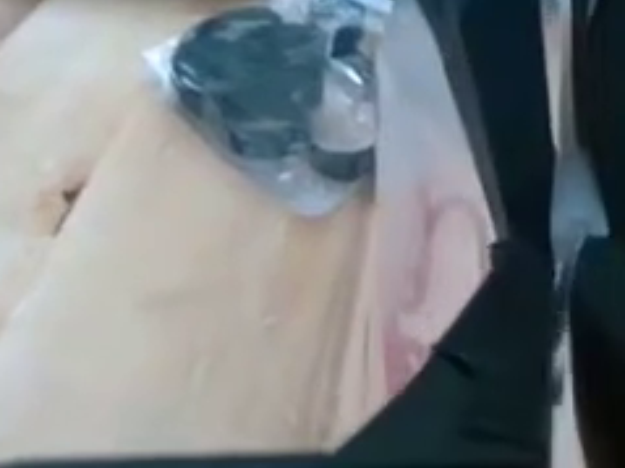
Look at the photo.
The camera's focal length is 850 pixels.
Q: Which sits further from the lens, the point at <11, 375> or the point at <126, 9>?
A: Measured from the camera, the farther of the point at <126, 9> and the point at <11, 375> is the point at <126, 9>.
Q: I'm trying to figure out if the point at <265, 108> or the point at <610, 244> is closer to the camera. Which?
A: Measured from the camera, the closer of the point at <265, 108> and the point at <610, 244> is the point at <610, 244>.
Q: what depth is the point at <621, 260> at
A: The picture puts the point at <621, 260> at a depth of 9.7cm.
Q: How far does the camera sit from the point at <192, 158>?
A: Measured from the camera, the point at <192, 158> is 41.5cm away.
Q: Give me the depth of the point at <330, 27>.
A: Looking through the camera, the point at <330, 27> is about 44.8cm away.
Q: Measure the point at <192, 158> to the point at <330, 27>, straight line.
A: The point at <192, 158> and the point at <330, 27> are 10.3cm apart.
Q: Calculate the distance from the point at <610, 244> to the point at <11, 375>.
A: From the point at <610, 244> to the point at <11, 375> it is 26.6cm.
